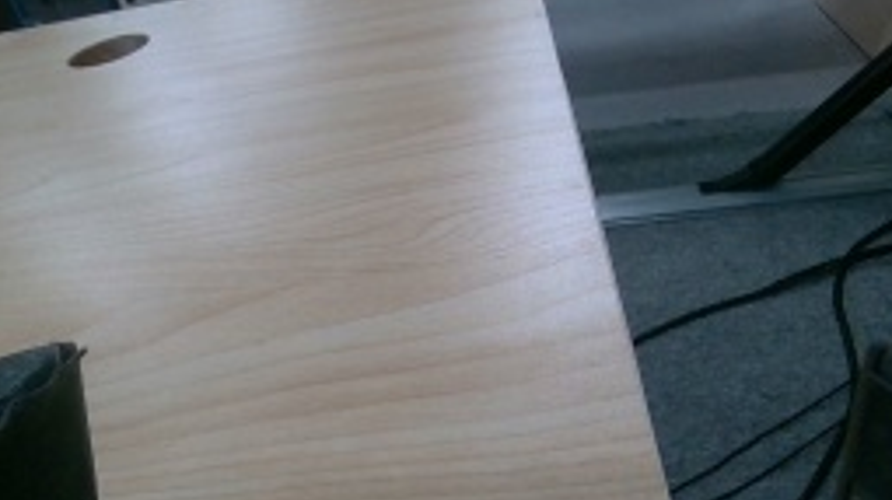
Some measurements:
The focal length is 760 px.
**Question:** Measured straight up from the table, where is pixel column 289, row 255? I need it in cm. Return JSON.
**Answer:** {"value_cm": 0.0}

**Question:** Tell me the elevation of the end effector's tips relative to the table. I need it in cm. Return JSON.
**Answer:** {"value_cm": 4.9}

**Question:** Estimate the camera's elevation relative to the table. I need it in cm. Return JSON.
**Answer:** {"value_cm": 12.6}

